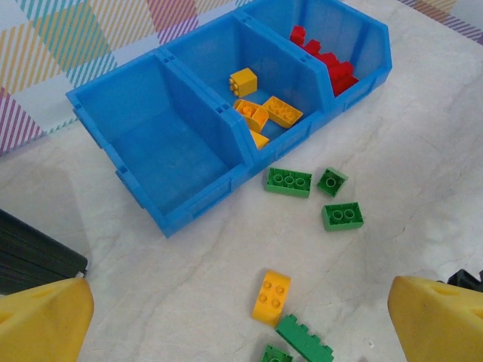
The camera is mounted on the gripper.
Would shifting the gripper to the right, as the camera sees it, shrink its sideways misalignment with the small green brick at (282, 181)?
yes
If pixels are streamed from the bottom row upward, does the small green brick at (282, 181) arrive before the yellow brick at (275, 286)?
no
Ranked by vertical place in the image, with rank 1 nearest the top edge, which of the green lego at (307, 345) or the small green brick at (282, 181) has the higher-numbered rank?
the green lego
